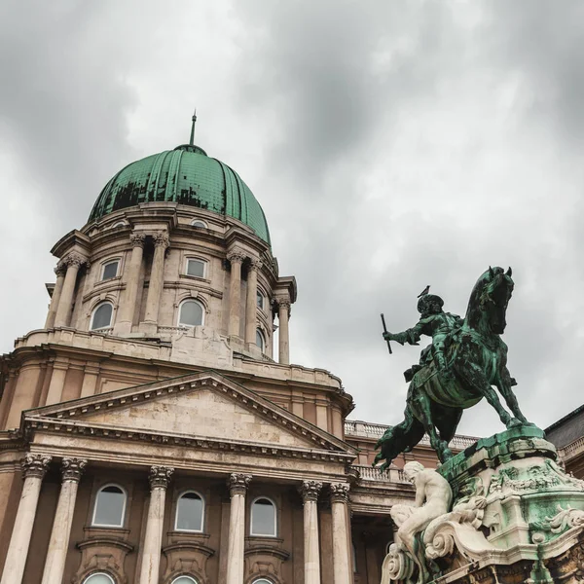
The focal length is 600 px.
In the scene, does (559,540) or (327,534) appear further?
(327,534)

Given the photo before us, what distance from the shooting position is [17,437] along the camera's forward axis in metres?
26.7

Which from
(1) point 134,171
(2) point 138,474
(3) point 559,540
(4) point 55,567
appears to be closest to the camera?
(3) point 559,540

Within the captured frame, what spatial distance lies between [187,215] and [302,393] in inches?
751

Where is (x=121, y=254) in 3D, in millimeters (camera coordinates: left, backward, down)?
(12461, -43906, -2734)

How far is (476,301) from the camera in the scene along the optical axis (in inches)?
281

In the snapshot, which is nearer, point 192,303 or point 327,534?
point 327,534

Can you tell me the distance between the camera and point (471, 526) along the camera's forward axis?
5.82 metres

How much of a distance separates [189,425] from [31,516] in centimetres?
745

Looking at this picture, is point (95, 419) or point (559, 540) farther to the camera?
point (95, 419)

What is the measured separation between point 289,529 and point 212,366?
952cm

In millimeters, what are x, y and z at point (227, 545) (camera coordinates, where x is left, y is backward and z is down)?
(2907, -27031, 11388)

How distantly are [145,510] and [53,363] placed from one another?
894 cm

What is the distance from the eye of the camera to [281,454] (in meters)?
28.1

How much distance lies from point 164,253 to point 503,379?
3828cm

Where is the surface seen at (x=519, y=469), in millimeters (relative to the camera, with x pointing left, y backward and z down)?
(-2242, -5938, 1752)

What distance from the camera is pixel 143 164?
50969 millimetres

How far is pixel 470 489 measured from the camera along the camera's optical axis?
20.6ft

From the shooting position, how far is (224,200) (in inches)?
1945

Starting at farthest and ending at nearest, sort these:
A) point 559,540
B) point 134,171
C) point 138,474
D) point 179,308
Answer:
point 134,171 → point 179,308 → point 138,474 → point 559,540

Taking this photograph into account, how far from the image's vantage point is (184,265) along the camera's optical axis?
43844 millimetres

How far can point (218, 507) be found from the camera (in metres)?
28.3

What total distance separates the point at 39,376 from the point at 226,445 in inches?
414
